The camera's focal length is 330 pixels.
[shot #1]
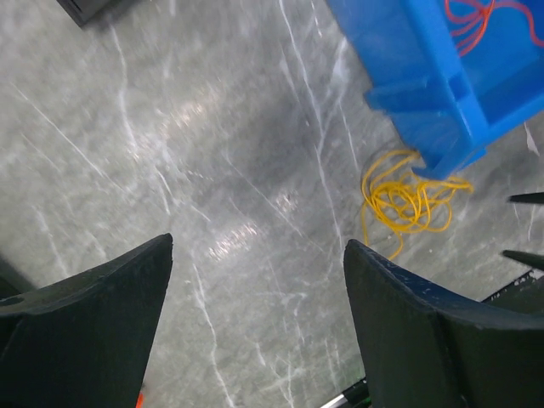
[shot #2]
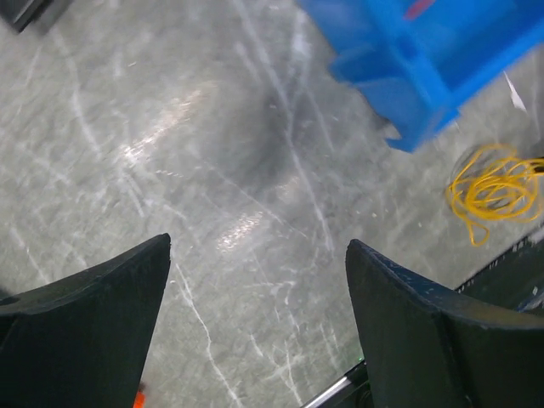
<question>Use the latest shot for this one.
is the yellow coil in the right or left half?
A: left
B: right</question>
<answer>B</answer>
